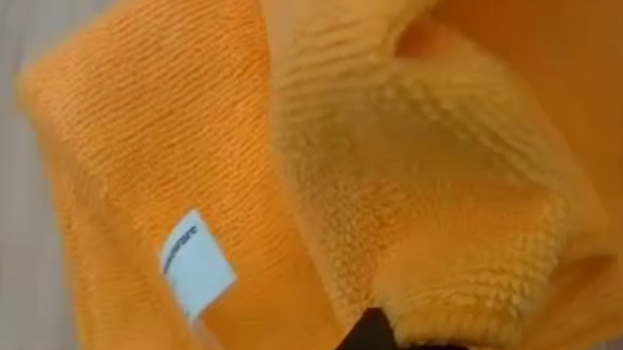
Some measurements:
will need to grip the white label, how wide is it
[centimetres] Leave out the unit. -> 1.5
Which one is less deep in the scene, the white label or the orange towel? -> orange towel
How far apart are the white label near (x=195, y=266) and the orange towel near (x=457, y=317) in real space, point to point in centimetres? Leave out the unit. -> 7.2
